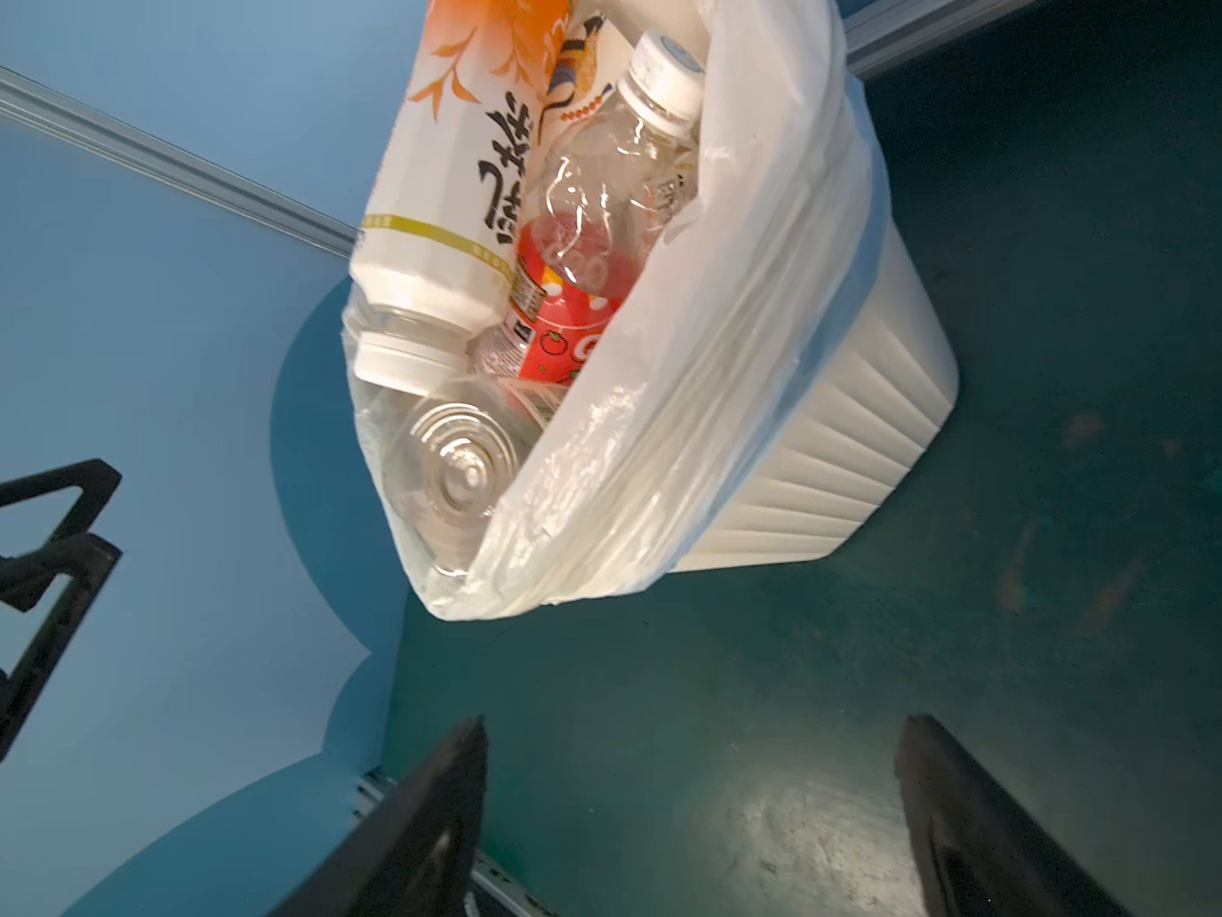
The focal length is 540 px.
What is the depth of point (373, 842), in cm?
6.7
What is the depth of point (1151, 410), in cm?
31.0
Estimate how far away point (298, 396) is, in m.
0.754
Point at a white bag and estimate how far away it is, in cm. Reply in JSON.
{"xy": [687, 389], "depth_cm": 15.9}
